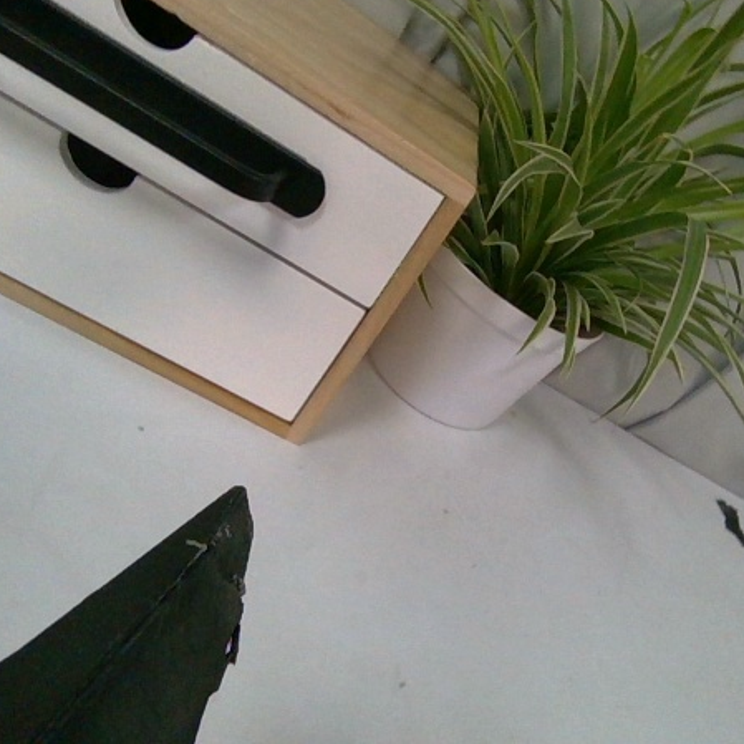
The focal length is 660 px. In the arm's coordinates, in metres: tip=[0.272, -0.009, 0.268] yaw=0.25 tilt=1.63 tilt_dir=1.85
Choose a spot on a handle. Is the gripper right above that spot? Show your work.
Handle: at (125, 90)
Spot straight below the gripper: below the image
Gap right in the image ~ -0.155 m
Gap up in the image ~ 0.236 m
Image right, in the arm's axes = (cos(yaw), sin(yaw)) = (cos(0.25), sin(0.25)) = (0.969, 0.247)
Image up, in the arm's axes = (-sin(yaw), cos(yaw)) = (-0.247, 0.969)
Move = gap right * image right + gap up * image up = -0.155 * (0.969, 0.247) + 0.236 * (-0.247, 0.969) = (-0.208, 0.190) m
Target = tip + move = (0.272, -0.009) + (-0.208, 0.190) = (0.064, 0.181) m
Length of the move = sqrt((-0.208)**2 + 0.190**2) = 0.282 m
Lined up (within 0.02 m)? 0.282 >= 0.02, so no
